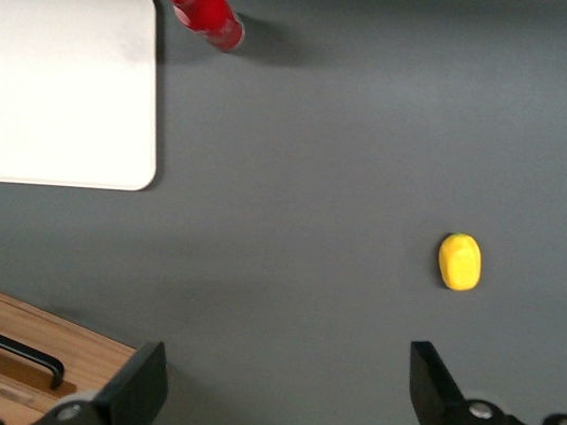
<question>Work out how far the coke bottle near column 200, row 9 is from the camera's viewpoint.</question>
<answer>approx. 40.2cm</answer>
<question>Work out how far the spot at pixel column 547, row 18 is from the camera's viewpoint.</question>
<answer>approx. 50.5cm</answer>
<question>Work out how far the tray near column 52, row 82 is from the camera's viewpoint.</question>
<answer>approx. 57.0cm</answer>
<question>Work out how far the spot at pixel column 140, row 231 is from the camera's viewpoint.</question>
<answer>approx. 60.0cm</answer>
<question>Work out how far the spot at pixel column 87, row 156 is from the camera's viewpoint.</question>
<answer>approx. 58.4cm</answer>
